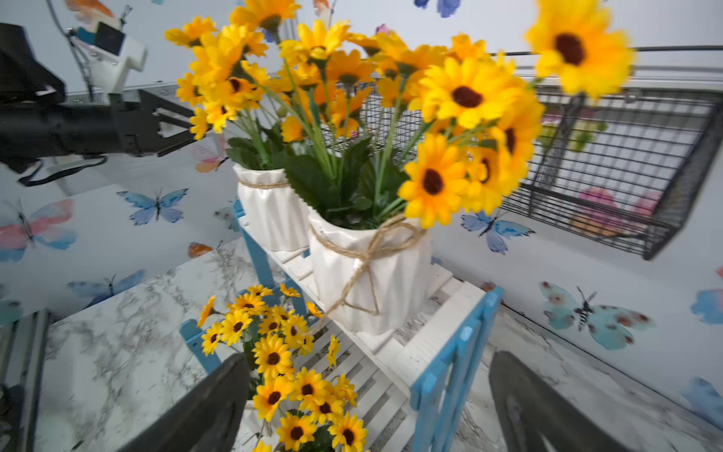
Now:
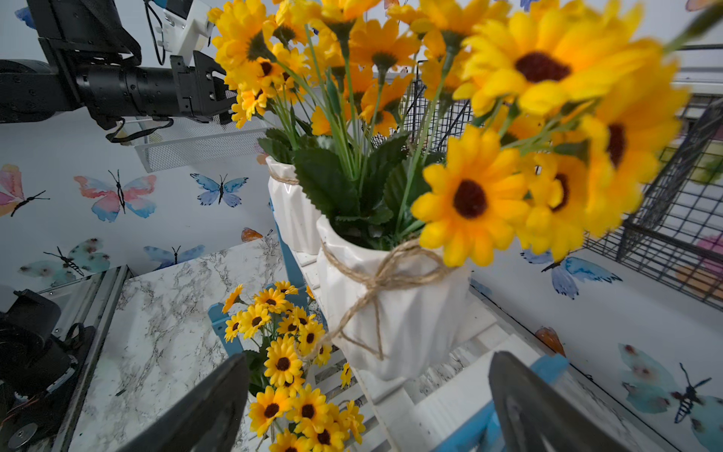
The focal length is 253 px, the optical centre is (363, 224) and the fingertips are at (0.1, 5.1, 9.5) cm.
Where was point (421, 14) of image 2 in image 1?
[376, 44]
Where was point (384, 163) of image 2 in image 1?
[354, 161]
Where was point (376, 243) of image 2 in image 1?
[357, 227]
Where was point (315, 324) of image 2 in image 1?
[297, 317]
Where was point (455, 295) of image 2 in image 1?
[424, 256]
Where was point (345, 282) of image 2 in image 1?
[341, 260]
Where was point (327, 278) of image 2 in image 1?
[325, 260]
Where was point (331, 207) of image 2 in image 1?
[318, 203]
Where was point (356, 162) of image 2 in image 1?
[333, 163]
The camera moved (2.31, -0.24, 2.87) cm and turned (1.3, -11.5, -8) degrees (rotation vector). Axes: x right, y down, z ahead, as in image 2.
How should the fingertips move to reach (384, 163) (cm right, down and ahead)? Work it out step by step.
In image 1: (354, 161)
Lens distortion: small
With the camera's turn undone = (354, 161) rotated by (-1.3, 11.5, 8) degrees = (414, 169)
Disparity in x = 414 - 384 = 30 px
Pixels from centre = 414 - 363 = 51 px
Depth = (focal length * move right - pixels from centre * move ahead) / disparity = (253 * 2.31 - 51 * 2.87) / 30 = (584.43 - 146.37) / 30 = 438.06 / 30 = 14.6 cm
Right of the camera: about 1.2 cm
Down from the camera: about -3.3 cm
Offset = (right, down, depth) - fingertips = (1.2, -3.3, 14.6) - (0.1, 5.1, 9.5) = (1.1, -8.4, 5.1) cm
Would the fingertips close on that exact spot? no
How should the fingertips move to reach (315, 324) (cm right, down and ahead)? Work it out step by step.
In image 1: (297, 317)
Lens distortion: small
With the camera's turn undone = (297, 317) rotated by (-1.3, 11.5, 8) degrees = (337, 314)
Disparity in x = 337 - 315 = 22 px
Pixels from centre = 337 - 363 = -26 px
Depth = (focal length * move right - pixels from centre * move ahead) / disparity = (253 * 2.31 - (-26) * 2.87) / 22 = (584.43 - (-74.62)) / 22 = 659.05 / 22 = 30.0 cm
Right of the camera: about -5.7 cm
Down from the camera: about 11.1 cm
Offset = (right, down, depth) - fingertips = (-5.7, 11.1, 30.0) - (0.1, 5.1, 9.5) = (-5.8, 6.0, 20.5) cm
Would the fingertips close on that exact spot? no
